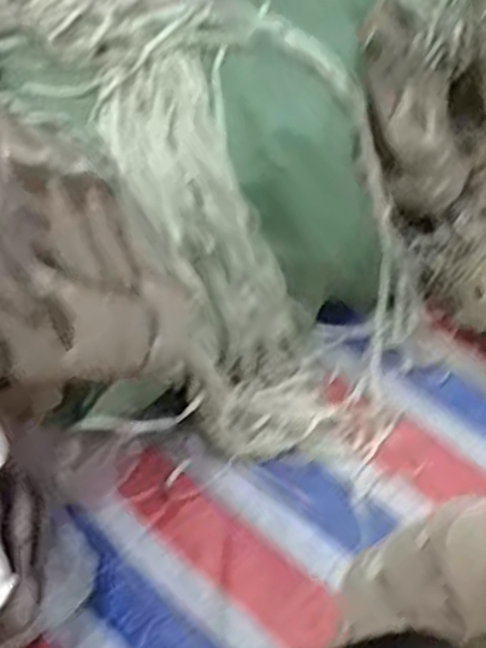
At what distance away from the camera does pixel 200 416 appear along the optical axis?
103.4 centimetres

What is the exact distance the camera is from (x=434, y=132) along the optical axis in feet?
3.527

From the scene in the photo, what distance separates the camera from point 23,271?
0.638 metres

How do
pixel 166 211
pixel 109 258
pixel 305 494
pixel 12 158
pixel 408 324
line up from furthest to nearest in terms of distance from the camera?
1. pixel 408 324
2. pixel 305 494
3. pixel 166 211
4. pixel 109 258
5. pixel 12 158

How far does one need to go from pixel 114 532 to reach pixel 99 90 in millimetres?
493

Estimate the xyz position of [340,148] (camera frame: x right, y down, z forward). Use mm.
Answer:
(115, -205, 972)

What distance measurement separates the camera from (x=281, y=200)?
947 millimetres

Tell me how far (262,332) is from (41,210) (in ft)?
1.422

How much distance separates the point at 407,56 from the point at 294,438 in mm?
493

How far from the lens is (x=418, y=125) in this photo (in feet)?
3.498

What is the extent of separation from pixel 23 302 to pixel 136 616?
0.408m

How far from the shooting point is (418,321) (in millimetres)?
1167

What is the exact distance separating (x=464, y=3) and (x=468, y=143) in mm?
178

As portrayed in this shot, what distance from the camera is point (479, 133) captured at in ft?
3.631

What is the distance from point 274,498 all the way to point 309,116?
44.8 cm

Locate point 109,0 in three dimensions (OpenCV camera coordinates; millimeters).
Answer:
(-157, -385, 1019)

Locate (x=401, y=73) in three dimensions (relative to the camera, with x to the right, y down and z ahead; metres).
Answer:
(0.198, -0.313, 1.031)

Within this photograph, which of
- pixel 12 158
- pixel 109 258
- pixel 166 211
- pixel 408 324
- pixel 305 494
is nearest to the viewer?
pixel 12 158

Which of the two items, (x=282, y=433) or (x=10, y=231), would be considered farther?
(x=282, y=433)

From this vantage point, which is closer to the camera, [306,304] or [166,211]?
[166,211]

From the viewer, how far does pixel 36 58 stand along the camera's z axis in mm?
1041

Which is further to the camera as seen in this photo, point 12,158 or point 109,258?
point 109,258

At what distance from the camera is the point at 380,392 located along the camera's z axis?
107.3 centimetres
